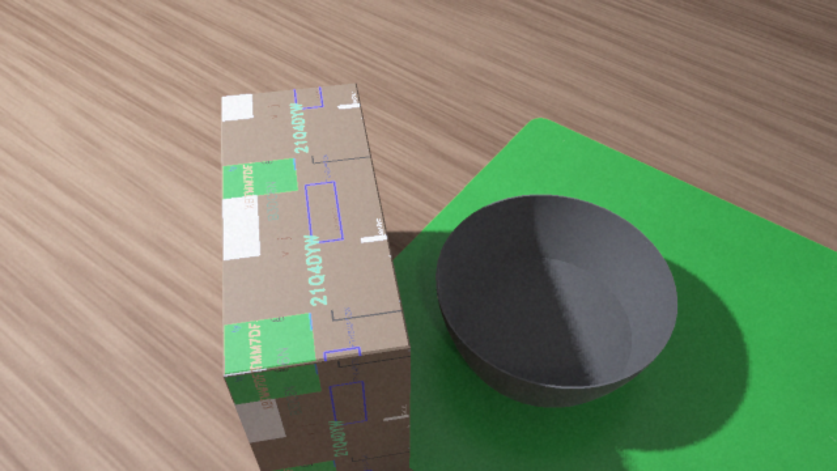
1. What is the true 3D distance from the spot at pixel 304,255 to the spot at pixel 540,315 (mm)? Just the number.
173
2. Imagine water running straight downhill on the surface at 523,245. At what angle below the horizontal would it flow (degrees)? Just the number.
69
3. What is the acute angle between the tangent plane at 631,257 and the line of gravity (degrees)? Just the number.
15
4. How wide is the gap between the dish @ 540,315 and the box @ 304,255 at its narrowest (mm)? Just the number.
27
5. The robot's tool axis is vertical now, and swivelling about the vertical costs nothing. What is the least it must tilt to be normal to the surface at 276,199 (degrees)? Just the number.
0
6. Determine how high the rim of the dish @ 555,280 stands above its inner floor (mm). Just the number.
43
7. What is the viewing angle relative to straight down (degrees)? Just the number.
40
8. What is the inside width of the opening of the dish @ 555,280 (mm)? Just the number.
125
